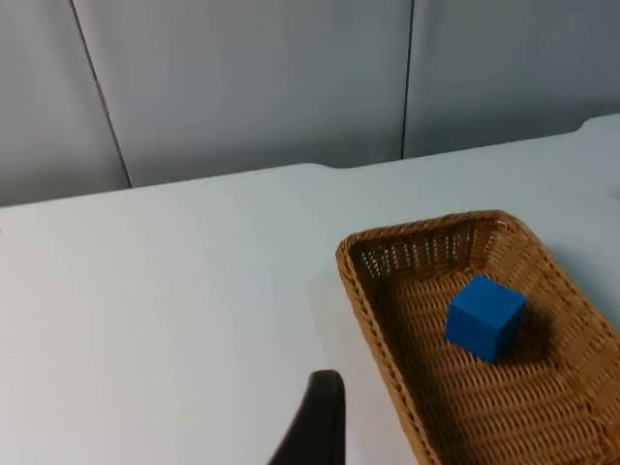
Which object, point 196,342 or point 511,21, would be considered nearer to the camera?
point 196,342

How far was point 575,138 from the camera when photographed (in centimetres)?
85.9

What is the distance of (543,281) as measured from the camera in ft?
1.876

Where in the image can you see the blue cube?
(484,318)

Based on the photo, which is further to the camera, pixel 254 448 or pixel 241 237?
pixel 241 237

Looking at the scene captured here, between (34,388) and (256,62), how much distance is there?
473mm

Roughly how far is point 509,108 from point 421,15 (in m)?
0.216

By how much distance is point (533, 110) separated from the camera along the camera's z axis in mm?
914

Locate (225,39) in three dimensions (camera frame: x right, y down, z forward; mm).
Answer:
(-112, -258, 755)

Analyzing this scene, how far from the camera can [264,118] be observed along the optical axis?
0.840 metres

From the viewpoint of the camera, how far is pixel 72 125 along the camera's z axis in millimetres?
800

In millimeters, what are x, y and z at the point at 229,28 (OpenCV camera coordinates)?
(-106, -269, 748)

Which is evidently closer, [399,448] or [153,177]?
[399,448]

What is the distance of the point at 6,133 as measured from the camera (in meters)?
0.791

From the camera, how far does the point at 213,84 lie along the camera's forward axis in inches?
31.26

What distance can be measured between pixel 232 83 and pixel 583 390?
0.557m

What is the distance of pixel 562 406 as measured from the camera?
1.683 ft

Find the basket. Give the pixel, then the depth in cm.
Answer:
(426, 228), 62.2 cm

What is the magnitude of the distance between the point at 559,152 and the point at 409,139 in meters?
0.211
